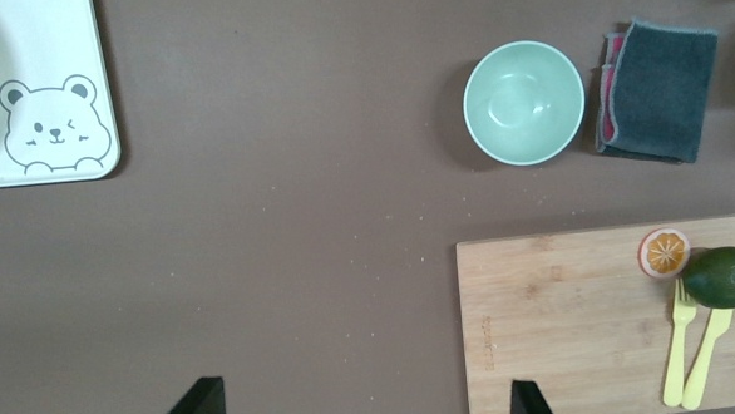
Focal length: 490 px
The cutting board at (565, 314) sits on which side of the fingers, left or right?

Right.

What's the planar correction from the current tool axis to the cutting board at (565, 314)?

0.200 m to the right, 0.100 m down.

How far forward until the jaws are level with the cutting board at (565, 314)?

About 0.385 m.

